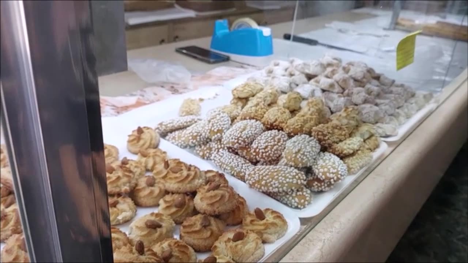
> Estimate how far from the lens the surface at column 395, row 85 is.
1411 mm.
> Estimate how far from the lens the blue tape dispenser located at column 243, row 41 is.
1664 mm.
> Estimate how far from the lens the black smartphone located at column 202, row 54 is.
1666 mm.
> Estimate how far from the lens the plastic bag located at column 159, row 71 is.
1483 mm.
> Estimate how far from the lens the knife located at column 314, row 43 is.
1686 mm.
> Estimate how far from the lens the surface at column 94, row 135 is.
742 mm.
